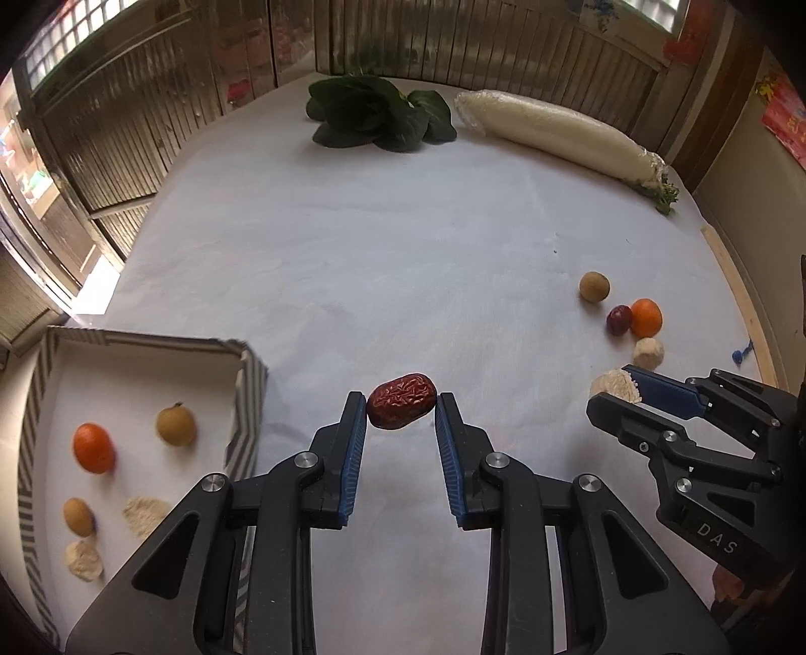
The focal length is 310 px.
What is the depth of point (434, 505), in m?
0.142
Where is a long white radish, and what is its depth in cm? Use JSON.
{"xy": [558, 130], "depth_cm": 27.8}
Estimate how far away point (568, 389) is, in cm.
17.7
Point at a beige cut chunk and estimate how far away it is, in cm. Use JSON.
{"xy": [617, 381], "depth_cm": 13.1}
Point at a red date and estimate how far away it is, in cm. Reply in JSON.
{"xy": [396, 403], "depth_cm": 11.4}
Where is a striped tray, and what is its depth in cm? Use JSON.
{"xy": [202, 369], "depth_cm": 16.0}
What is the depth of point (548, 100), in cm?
40.7
